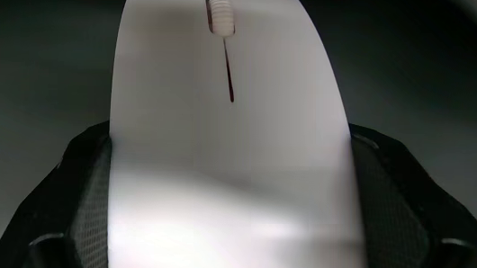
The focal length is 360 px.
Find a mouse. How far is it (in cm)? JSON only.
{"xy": [234, 215], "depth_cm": 7.3}
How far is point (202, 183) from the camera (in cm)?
7.5
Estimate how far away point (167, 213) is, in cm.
7.3
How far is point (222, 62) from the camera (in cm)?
9.2
